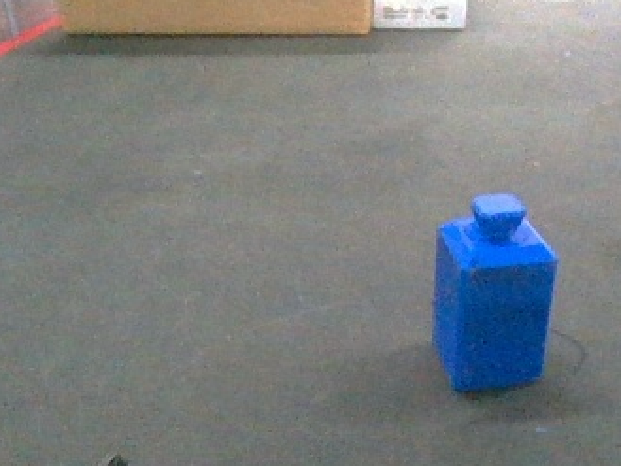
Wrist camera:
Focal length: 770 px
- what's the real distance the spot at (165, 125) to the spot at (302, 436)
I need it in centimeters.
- 50.1 cm
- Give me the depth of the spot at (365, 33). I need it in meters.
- 1.138 m
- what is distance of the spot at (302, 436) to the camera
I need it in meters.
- 0.346 m
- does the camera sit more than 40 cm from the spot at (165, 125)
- yep
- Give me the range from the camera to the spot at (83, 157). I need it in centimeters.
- 71.0 cm
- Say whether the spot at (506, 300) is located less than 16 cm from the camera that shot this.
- nope
